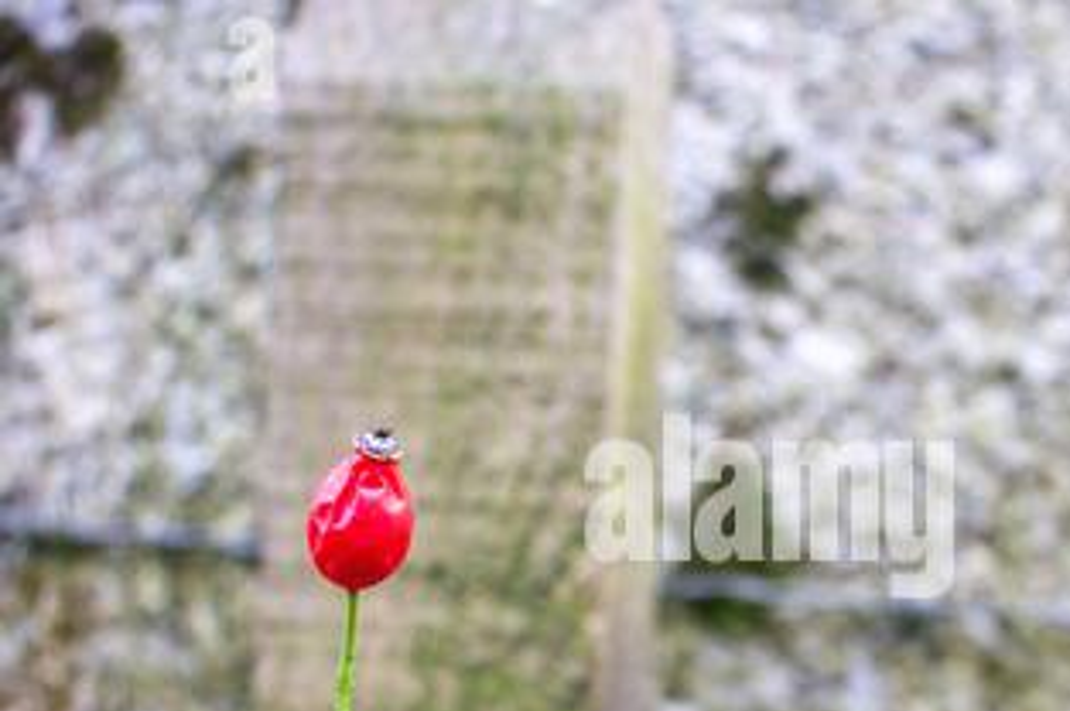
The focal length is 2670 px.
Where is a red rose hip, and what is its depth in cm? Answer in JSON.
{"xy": [364, 514], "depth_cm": 31.4}
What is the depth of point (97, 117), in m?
0.840
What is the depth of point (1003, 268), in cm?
80.7
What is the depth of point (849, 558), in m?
0.787
